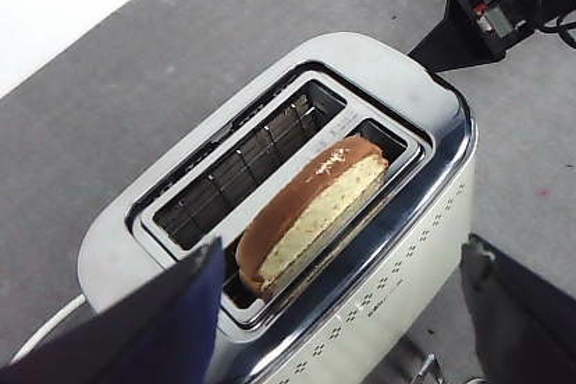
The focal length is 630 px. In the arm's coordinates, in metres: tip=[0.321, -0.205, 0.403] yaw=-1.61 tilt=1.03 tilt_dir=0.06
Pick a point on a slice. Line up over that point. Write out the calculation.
Slice: pixel (310, 213)
Where the gripper would land: below the image
Gap right in the image ≈ -0.044 m
Gap up in the image ≈ 0.108 m
Image right, in the arm's axes = (cos(yaw), sin(yaw)) = (cos(-1.61), sin(-1.61)) = (-0.039, -0.999)
Image up, in the arm's axes = (-sin(yaw), cos(yaw)) = (0.999, -0.039)
Move = gap right × image right + gap up × image up = -0.044 × (-0.039, -0.999) + 0.108 × (0.999, -0.039) = (0.110, 0.040) m
New position = tip + move = (0.321, -0.205) + (0.110, 0.040) = (0.431, -0.165) m
Length of the move = √(0.110² + 0.040²) = 0.117 m
Lined up already (within 0.02 m)? 0.117 ≥ 0.02, so no
